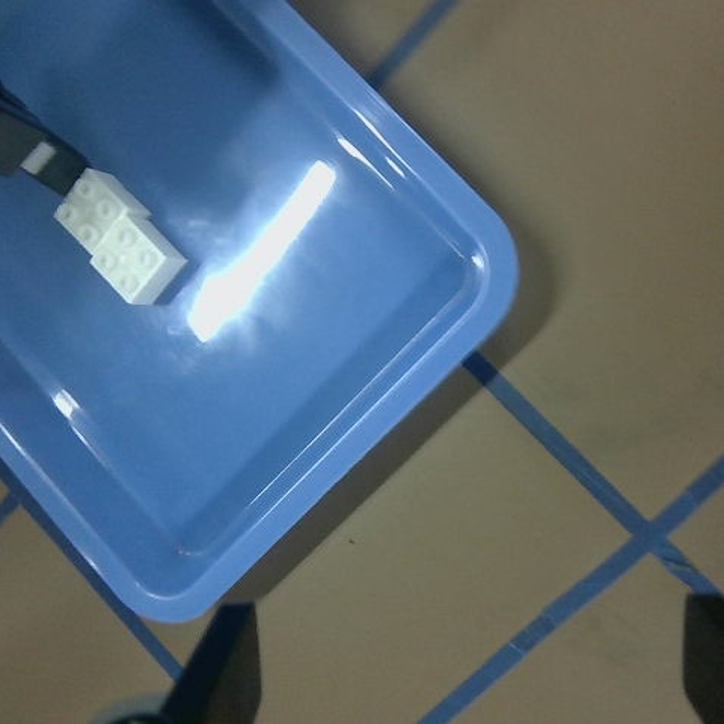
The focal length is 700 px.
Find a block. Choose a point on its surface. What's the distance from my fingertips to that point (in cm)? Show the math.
Where the fingertips would meet: at (466, 614), depth ≈ 16.0 cm
Block: at (138, 263), depth ≈ 35.0 cm
Ahead = object depth - fingertip depth = 35.0 - 16.0 = 19.0 cm
Right of the fingertips ≈ -15.0 cm
Down from the fingertips ≈ -10.7 cm
Distance = sqrt(ahead^2 + right^2 + down^2) = sqrt(19.0^2 + (-15.0)^2 + (-10.7)^2) = 26.5 cm
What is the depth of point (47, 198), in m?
0.38
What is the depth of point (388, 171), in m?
0.33
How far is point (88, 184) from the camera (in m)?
0.35
